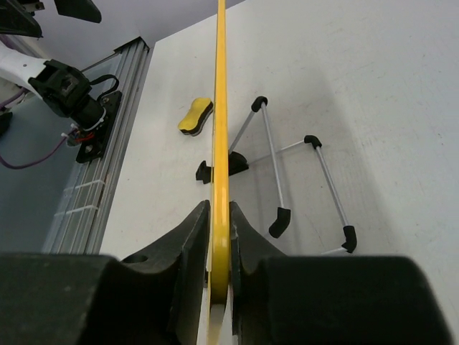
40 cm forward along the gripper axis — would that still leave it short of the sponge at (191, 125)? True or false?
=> False.
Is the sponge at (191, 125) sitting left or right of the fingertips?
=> Left!
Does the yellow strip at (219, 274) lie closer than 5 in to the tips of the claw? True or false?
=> True.
